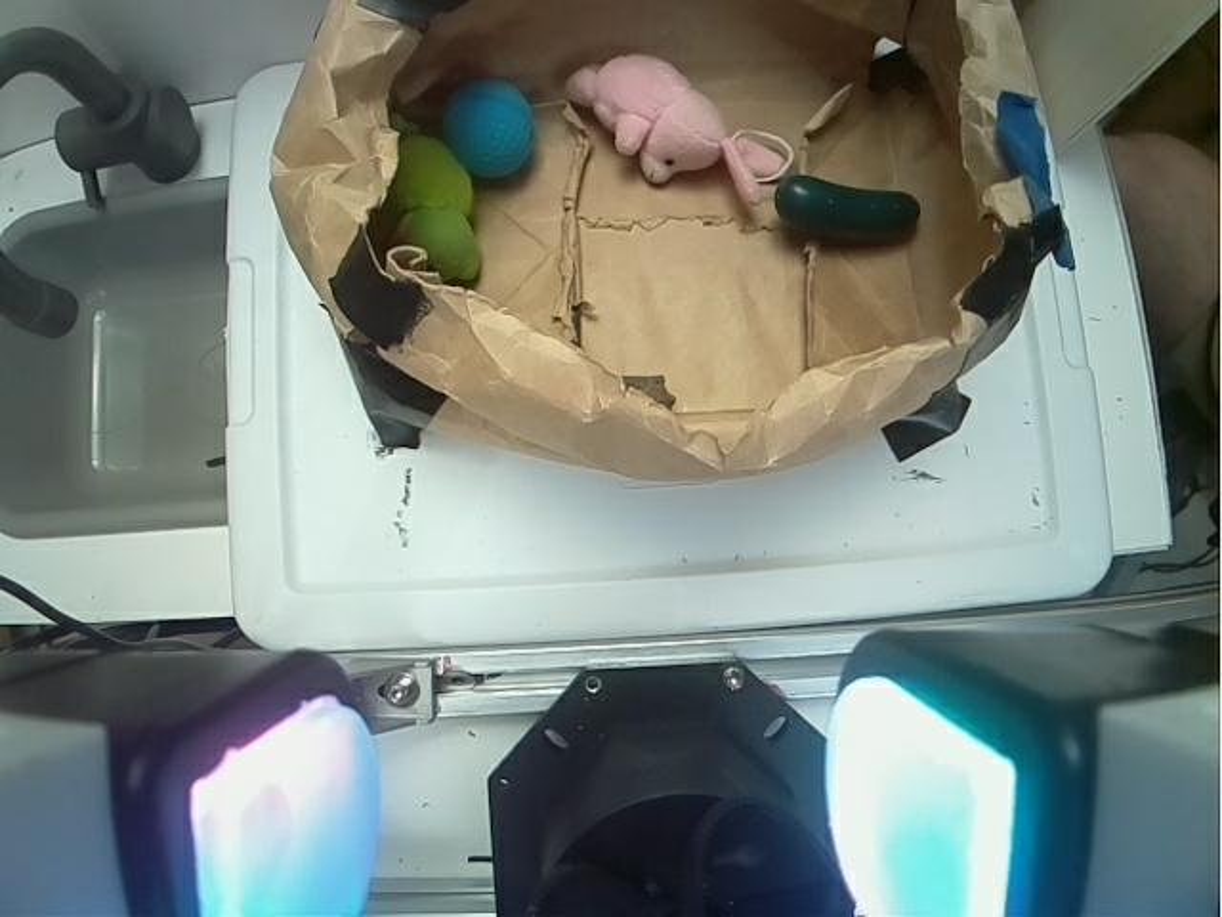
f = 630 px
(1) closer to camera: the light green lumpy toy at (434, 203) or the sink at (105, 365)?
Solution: the light green lumpy toy
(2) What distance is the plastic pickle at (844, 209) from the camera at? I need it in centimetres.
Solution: around 26.6cm
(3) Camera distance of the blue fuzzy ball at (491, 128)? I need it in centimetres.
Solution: around 26.9cm
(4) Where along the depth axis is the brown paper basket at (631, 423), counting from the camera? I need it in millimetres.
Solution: around 170mm
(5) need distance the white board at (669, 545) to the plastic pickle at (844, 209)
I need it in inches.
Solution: around 6.5in
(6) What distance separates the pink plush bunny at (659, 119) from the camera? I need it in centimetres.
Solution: around 27.1cm
